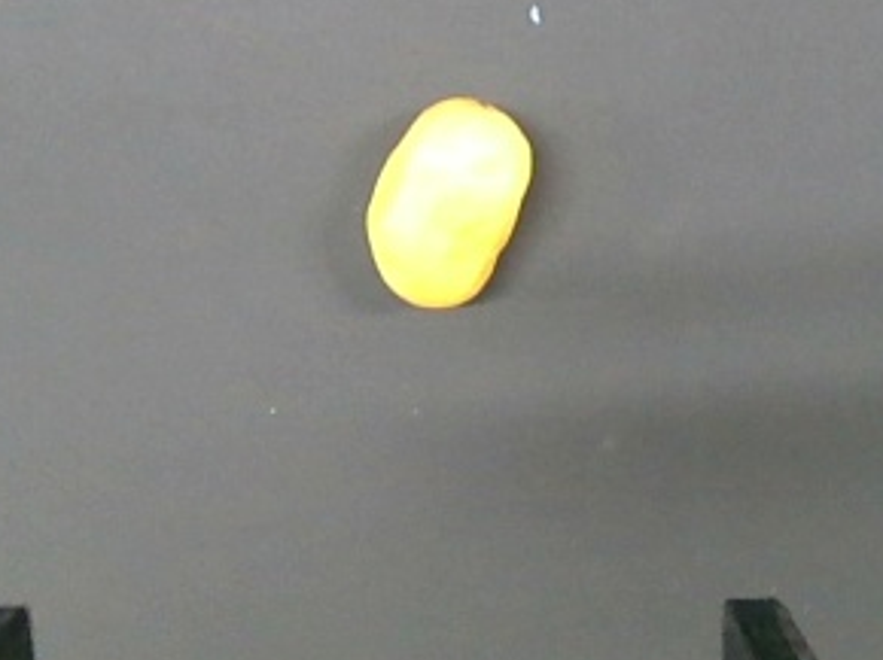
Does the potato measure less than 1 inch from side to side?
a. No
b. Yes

a

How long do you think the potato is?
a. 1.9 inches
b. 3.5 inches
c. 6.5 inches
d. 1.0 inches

b

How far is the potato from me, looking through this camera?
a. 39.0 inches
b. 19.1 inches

b

